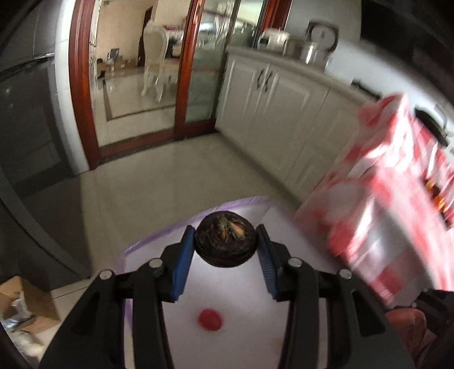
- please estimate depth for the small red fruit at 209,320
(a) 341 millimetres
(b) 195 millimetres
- b
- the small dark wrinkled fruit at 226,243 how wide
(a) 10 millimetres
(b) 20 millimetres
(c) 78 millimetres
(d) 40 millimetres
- d
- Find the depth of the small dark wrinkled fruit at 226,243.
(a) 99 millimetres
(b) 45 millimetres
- a
